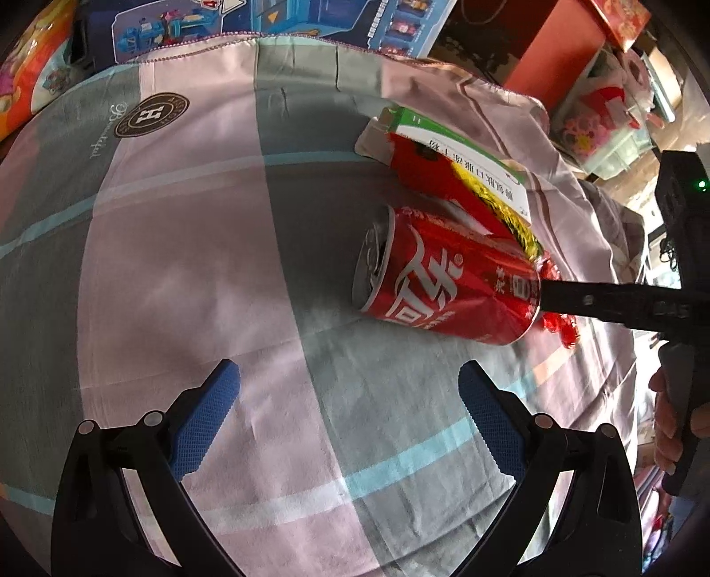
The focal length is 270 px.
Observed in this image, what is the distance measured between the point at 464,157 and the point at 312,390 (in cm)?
20.7

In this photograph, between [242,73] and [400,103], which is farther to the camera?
[400,103]

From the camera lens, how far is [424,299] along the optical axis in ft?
0.367

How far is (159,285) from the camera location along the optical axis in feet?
0.406

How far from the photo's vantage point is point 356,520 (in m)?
0.103

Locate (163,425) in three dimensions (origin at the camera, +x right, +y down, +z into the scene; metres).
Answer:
(-0.055, 0.041, 0.061)

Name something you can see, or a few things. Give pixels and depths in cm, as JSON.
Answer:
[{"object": "round dark badge", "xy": [151, 116], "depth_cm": 17.4}, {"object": "striped cloth", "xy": [178, 266], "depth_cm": 13.1}, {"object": "red can", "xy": [448, 289], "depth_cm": 11.0}]

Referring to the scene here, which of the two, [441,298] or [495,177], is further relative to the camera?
[495,177]

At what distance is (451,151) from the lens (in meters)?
0.190

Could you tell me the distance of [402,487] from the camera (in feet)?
0.379

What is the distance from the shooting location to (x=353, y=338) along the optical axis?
0.467 feet

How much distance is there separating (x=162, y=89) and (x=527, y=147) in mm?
464

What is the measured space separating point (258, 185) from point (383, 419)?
160mm

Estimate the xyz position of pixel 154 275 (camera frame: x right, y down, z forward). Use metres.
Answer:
(-0.108, -0.008, 0.125)

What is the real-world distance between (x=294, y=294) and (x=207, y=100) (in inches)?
8.82

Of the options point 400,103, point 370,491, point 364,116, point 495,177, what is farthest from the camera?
point 400,103

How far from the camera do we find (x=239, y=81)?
0.702ft

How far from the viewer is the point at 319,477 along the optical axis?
0.357 ft
